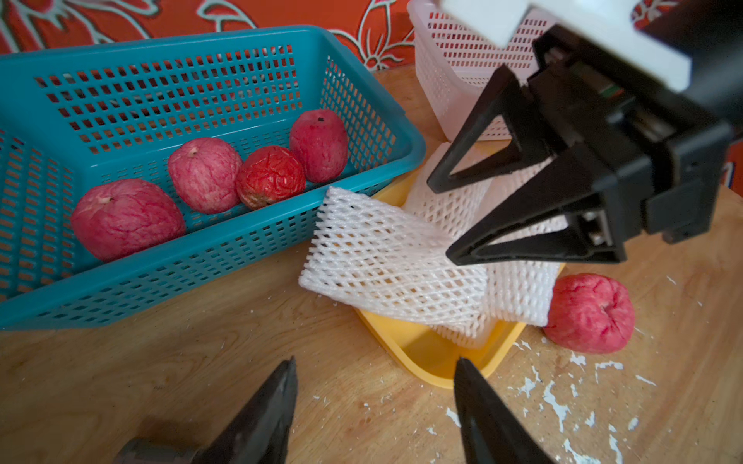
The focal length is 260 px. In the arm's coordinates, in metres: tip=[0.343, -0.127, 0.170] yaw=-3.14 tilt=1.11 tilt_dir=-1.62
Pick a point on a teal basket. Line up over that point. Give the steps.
Teal basket: at (101, 108)
Going straight down, the gripper lands at: (356, 404)
Offset right in the image: about -0.287 m
Offset up in the image: about 0.240 m
Image right, in the arm's axes = (cos(yaw), sin(yaw)) = (cos(-3.14), sin(-3.14)) = (-1.000, -0.002)
Image up, in the arm's axes = (-sin(yaw), cos(yaw)) = (0.002, -1.000)
Move = offset right * image right + offset up * image up = -0.287 * (-1.000, -0.002) + 0.240 * (0.002, -1.000) = (0.287, -0.239) m
Goal = tip + move = (0.343, -0.127) + (0.287, -0.239) = (0.630, -0.366) m
Distance to move = sqrt(0.287^2 + (-0.239)^2) = 0.373 m
Lined up already (within 0.02 m)? 0.373 >= 0.02, so no
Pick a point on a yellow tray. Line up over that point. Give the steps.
Yellow tray: at (422, 350)
Going straight down, the gripper lands at: (356, 404)
Offset right in the image: about 0.058 m
Offset up in the image: about 0.040 m
Image right, in the arm's axes = (cos(yaw), sin(yaw)) = (cos(-3.14), sin(-3.14)) = (-1.000, -0.002)
Image up, in the arm's axes = (-sin(yaw), cos(yaw)) = (0.002, -1.000)
Move = offset right * image right + offset up * image up = 0.058 * (-1.000, -0.002) + 0.040 * (0.002, -1.000) = (-0.058, -0.040) m
Goal = tip + move = (0.343, -0.127) + (-0.058, -0.040) = (0.285, -0.167) m
Distance to move = sqrt((-0.058)^2 + (-0.040)^2) = 0.070 m
Lined up already (within 0.02 m)? 0.070 >= 0.02, so no
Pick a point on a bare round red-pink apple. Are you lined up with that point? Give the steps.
Bare round red-pink apple: at (125, 218)
Going straight down, the gripper lands at: (356, 404)
Offset right in the image: about -0.194 m
Offset up in the image: about 0.110 m
Image right, in the arm's axes = (cos(yaw), sin(yaw)) = (cos(-3.14), sin(-3.14)) = (-1.000, -0.002)
Image up, in the arm's axes = (-sin(yaw), cos(yaw)) = (0.002, -1.000)
Move = offset right * image right + offset up * image up = -0.194 * (-1.000, -0.002) + 0.110 * (0.002, -1.000) = (0.194, -0.110) m
Goal = tip + move = (0.343, -0.127) + (0.194, -0.110) = (0.537, -0.237) m
Distance to move = sqrt(0.194^2 + (-0.110)^2) = 0.223 m
Lined up (within 0.02 m)? 0.223 >= 0.02, so no
